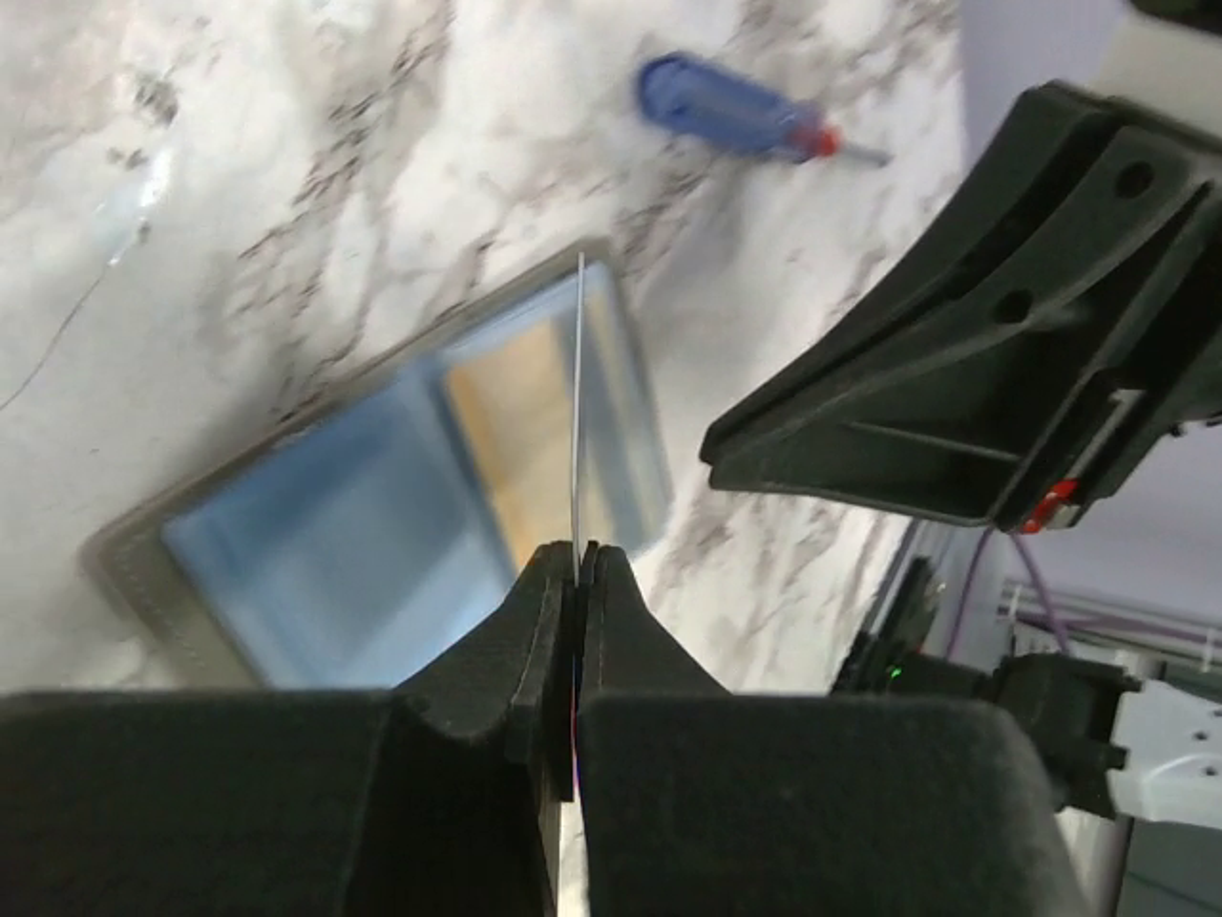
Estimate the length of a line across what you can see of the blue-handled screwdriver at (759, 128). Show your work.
Physical span ≈ 2.2 cm
Edges: (751, 153), (773, 92)
Apparent span = √((773 − 751)² + (153 − 92)²) = 65 px
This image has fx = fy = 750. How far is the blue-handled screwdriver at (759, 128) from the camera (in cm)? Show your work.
Distance = focal length × physical span / apparent span = 750 × 2.2 / 65 = 25.4 cm
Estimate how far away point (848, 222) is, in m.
0.379
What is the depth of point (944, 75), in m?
0.454
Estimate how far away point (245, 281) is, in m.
0.155
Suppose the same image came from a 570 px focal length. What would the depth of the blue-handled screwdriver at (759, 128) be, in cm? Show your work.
Distance = focal length × physical span / apparent span = 570 × 2.2 / 65 = 19.3 cm
